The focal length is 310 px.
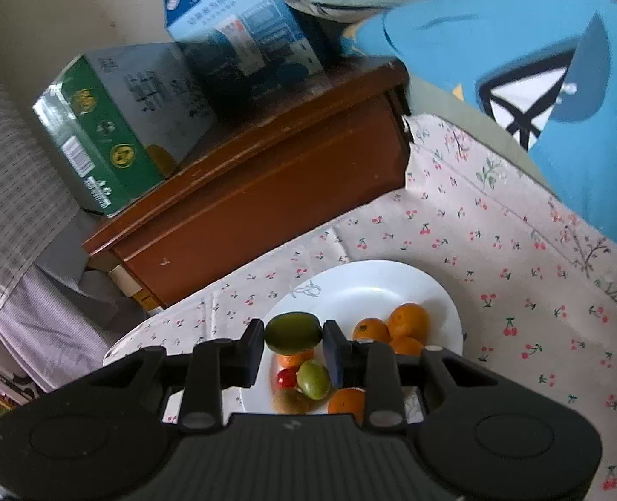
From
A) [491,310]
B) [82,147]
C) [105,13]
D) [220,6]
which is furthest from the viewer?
[105,13]

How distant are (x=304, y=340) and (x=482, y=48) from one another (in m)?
0.23

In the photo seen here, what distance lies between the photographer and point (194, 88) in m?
0.51

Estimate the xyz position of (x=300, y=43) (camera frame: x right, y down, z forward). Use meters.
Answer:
(-0.009, -0.346, 0.450)

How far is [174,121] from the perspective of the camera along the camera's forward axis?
41.2 centimetres

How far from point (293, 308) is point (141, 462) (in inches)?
11.60

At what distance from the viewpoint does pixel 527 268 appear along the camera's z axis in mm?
230

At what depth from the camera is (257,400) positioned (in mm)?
261

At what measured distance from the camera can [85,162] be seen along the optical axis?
12.58 inches

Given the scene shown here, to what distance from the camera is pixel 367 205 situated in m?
0.41

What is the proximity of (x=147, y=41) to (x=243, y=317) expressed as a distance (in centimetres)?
66.6

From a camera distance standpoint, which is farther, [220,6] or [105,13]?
[105,13]

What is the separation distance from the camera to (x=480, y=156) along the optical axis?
0.802ft

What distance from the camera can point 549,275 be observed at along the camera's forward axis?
7.98 inches

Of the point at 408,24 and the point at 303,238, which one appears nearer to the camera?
the point at 408,24

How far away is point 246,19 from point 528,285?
1.825 feet

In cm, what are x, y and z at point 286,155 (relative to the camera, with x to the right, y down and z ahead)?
(-2.6, -11.5, 37.0)

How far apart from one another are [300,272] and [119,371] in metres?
0.32

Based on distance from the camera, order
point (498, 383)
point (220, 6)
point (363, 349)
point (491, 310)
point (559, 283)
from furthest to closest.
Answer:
point (220, 6) > point (491, 310) > point (559, 283) > point (363, 349) > point (498, 383)

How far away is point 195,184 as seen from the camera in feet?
1.16

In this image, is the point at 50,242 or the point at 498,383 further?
the point at 50,242

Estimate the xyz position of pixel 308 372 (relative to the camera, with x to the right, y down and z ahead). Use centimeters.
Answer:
(0.1, 9.8, 24.3)

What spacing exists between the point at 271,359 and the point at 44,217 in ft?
1.92
